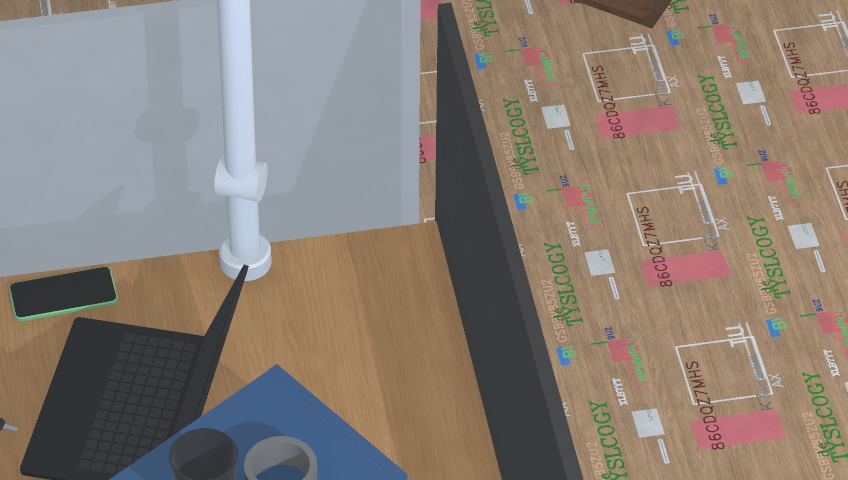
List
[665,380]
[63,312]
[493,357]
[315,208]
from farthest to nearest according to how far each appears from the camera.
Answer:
[665,380] > [315,208] > [63,312] > [493,357]

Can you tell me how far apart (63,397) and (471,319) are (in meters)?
0.611

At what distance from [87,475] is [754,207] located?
175.7 cm

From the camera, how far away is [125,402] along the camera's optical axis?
4.372 m

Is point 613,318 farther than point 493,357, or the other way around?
point 613,318

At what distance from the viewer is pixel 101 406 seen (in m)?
4.366

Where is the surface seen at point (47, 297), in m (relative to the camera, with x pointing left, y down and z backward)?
(0.571, 0.087, -4.517)

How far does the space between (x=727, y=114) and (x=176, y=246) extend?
1305 mm

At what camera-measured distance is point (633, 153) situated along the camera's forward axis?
568.1cm

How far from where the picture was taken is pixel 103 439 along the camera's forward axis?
4323mm

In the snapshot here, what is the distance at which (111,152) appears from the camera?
476.8cm

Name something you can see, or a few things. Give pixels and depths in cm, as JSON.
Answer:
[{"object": "laptop", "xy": [123, 394], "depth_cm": 438.2}]

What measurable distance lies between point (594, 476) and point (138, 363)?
1044mm

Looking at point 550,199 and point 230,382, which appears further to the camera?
point 550,199

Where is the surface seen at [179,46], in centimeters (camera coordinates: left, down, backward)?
(38.0, -30.1, -462.8)

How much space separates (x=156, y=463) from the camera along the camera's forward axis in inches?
154.53

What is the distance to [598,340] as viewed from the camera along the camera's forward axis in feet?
17.580

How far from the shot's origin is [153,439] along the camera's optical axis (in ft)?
14.190
